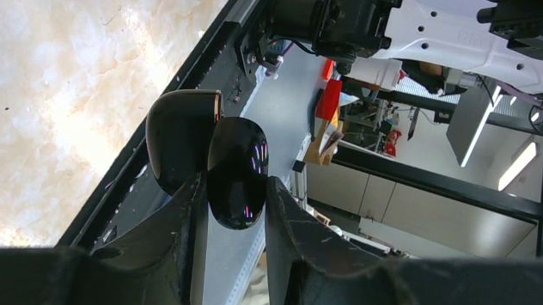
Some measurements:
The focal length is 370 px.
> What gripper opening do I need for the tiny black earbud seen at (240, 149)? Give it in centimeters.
Roughly 2.1 cm.
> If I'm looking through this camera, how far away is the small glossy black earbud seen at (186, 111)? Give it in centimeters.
14.1 cm or so.
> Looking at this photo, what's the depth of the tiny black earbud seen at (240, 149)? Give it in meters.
The camera is 0.127 m from the tiny black earbud seen at (240, 149).
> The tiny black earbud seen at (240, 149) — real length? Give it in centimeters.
Probably 4.2 cm.
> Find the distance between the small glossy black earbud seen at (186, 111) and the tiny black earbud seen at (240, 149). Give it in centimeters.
2.8 cm or so.
